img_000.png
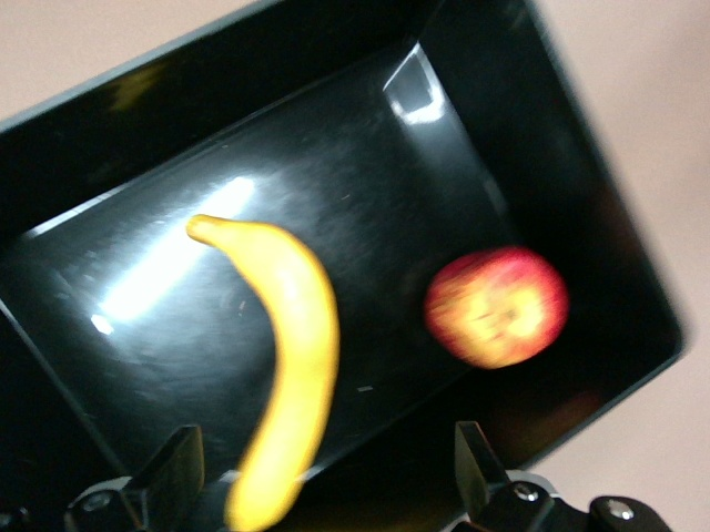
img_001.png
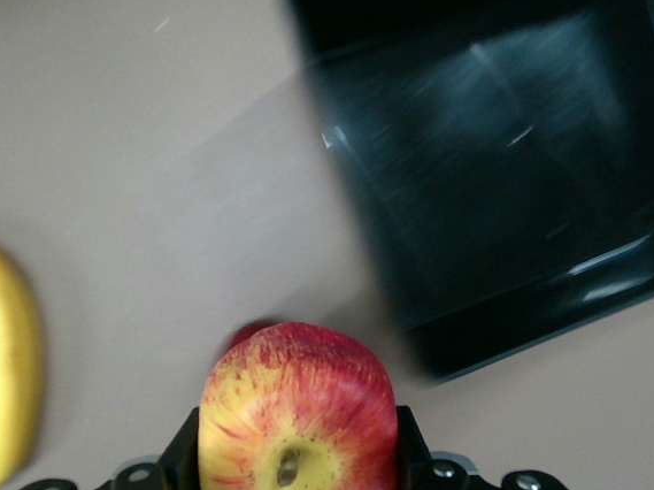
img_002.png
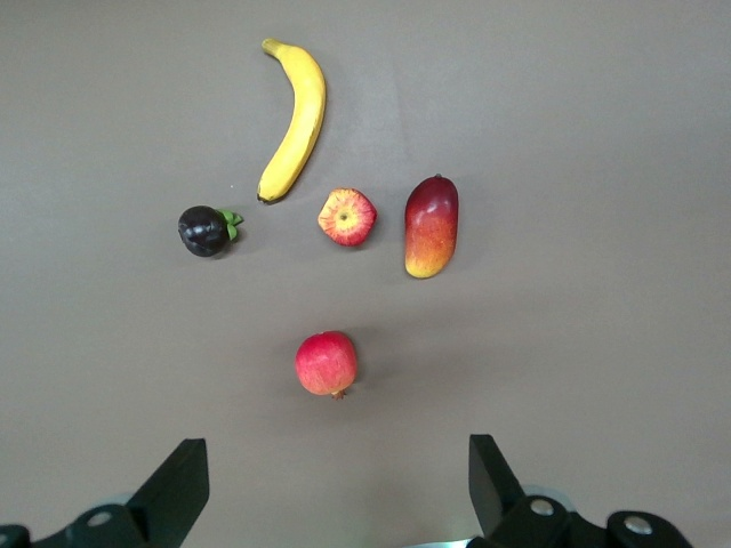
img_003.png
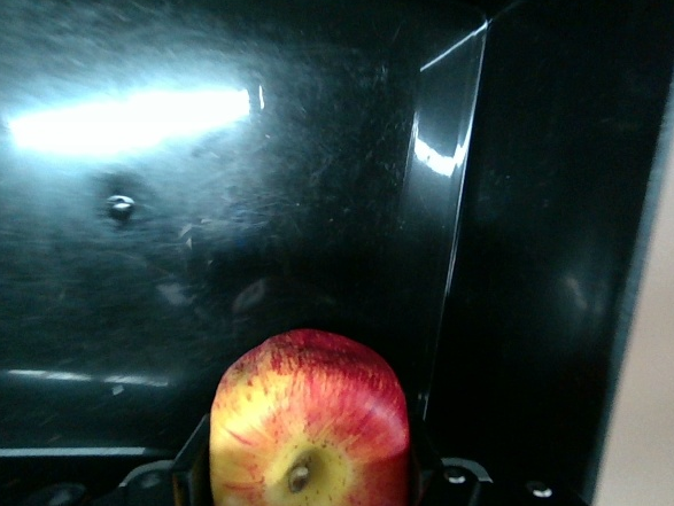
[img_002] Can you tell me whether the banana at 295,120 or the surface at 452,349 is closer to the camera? The nearer one is the banana at 295,120.
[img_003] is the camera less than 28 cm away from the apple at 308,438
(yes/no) yes
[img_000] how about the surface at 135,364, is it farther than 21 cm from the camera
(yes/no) yes
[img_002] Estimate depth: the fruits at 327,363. Estimated at 53.2 cm.
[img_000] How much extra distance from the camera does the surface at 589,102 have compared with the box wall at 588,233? Around 6.9 cm, I think.
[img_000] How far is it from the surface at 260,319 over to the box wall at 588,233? Somewhere around 20.1 cm.
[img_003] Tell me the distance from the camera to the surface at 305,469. Depth: 12.2 cm.
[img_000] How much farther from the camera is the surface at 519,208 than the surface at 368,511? That's about 5.5 cm.
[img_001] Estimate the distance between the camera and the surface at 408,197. Approximately 34.3 cm.
